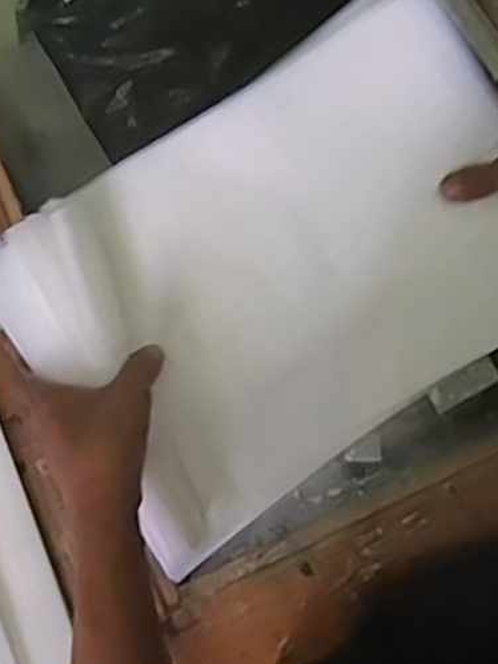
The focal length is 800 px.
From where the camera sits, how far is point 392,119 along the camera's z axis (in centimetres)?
56.2

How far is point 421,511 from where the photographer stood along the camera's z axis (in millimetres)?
598

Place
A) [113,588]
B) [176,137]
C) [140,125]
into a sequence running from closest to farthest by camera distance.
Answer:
1. [113,588]
2. [176,137]
3. [140,125]

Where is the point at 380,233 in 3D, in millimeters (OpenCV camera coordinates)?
(96, -74, 591)

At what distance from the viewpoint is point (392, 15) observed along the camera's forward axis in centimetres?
53.0

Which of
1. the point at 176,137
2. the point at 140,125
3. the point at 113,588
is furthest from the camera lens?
the point at 140,125

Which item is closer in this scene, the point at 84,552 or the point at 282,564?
the point at 84,552

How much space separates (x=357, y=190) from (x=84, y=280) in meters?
0.210

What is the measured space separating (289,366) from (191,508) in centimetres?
12.6

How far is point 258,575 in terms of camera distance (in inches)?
23.10

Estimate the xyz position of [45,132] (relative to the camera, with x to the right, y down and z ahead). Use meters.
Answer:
(-0.263, -0.259, 0.997)

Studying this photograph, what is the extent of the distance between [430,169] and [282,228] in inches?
4.47

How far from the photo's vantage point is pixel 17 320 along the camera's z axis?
0.542 meters

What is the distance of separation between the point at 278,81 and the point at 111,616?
36.3 centimetres

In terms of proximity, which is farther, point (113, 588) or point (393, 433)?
point (393, 433)

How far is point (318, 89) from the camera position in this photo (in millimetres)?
559

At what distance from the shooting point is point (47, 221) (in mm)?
519

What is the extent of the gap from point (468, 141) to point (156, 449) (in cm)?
30.1

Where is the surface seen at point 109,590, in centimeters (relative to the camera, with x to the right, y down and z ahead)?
(-7.5, 13.7, 44.4)

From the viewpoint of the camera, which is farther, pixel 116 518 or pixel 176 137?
pixel 176 137

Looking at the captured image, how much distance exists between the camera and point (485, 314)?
594 millimetres

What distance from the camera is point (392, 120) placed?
1.846 ft

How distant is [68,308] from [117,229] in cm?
7.1
